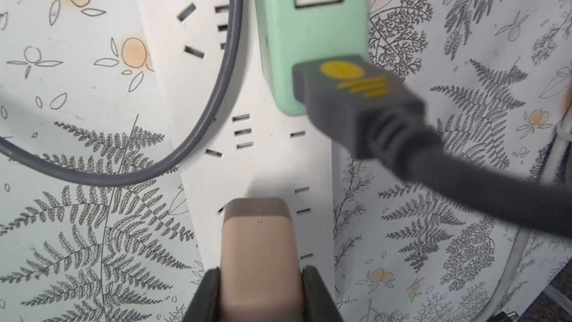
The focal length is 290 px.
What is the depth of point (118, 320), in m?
0.189
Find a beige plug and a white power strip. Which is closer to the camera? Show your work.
Beige plug: at (260, 276), depth ≈ 7.9 cm
White power strip: at (260, 155), depth ≈ 13.6 cm
Comparison: 7.9 < 13.6
Closer: beige plug
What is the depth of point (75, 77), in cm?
13.5
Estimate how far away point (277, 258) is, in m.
0.083
